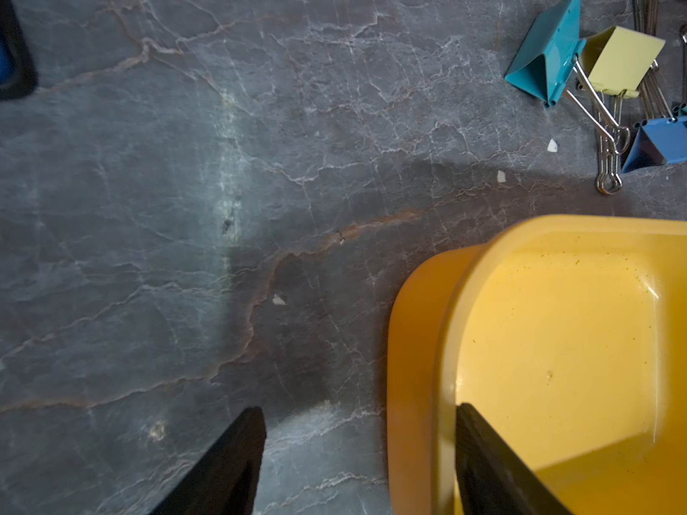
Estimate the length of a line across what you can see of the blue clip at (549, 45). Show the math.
Actual size: about 3.2 cm
Edges: (527, 34), (573, 58)
Apparent size = sqrt((573 - 527)^2 + (58 - 34)^2) = 52 px
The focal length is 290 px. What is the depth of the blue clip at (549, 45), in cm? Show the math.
Distance from the camera = focal length * actual size / apparent size = 290 * 3.2 / 52 = 17.8 cm
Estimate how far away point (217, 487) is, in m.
0.065
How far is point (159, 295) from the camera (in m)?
0.116
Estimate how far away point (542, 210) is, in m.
0.186
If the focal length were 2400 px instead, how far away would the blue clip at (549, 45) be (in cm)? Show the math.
Distance from the camera = focal length * actual size / apparent size = 2400 * 3.2 / 52 = 147.7 cm
